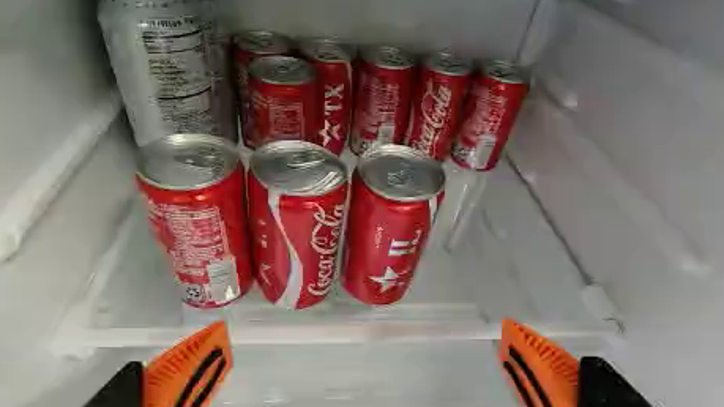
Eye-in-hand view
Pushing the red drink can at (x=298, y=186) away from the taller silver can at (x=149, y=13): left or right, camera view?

right

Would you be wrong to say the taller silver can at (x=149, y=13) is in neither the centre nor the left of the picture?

yes

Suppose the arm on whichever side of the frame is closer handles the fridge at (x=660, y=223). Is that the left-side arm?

no

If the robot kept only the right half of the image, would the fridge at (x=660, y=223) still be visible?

yes

